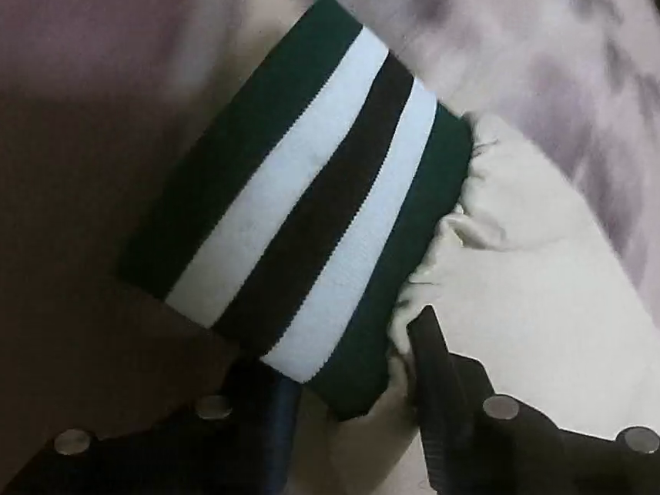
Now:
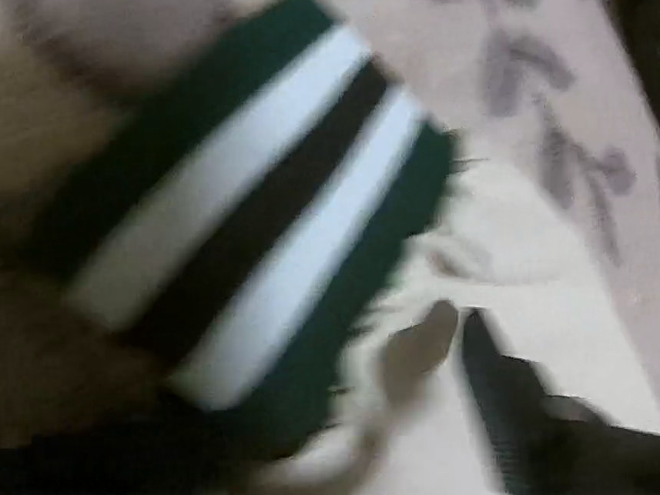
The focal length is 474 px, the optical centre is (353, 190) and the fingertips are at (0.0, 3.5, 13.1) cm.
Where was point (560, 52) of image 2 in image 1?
[616, 3]
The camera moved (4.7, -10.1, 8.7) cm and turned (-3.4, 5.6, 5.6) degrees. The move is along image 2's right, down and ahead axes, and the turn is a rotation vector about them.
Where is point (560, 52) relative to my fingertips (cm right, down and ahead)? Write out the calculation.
Match in image 1: (616, 3)
Lens distortion: too large to triangulate
Depth: about 19.1 cm
Right of the camera: about 9.3 cm
Down from the camera: about -6.2 cm
From the fingertips = (right, down, depth) - fingertips = (9.3, -6.2, 19.1) - (0.0, 3.5, 13.1) = (9.3, -9.7, 6.0) cm
Between the fingers? no
